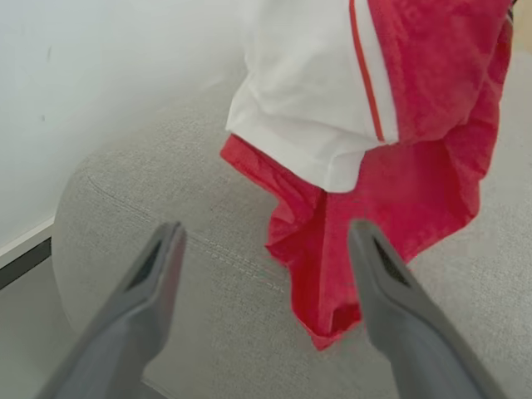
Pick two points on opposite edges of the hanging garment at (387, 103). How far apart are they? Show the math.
Physical span ≈ 15.6 cm
Opposite edges: (247, 69), (497, 130)
Apparent span = √((497 − 247)² + (130 − 69)²) = 257 px
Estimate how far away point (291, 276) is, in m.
0.313
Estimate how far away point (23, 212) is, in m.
0.657
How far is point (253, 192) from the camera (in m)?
0.390
